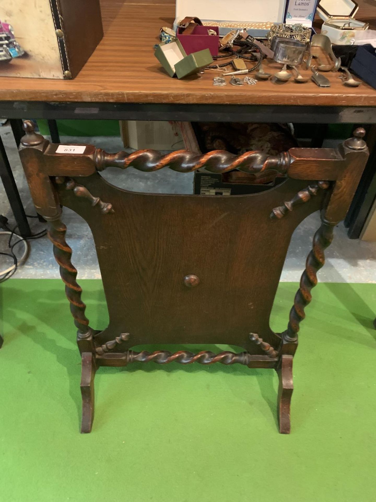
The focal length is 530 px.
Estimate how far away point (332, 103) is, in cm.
99.2
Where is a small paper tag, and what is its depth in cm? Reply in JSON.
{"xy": [70, 149], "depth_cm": 83.1}
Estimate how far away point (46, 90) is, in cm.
96.5
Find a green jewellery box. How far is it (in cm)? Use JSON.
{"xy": [181, 60], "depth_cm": 101.0}
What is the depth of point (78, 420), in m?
1.15
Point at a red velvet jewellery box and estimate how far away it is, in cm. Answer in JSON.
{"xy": [199, 39], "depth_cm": 105.8}
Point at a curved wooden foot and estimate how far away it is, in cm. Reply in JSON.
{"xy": [87, 391], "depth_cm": 111.1}
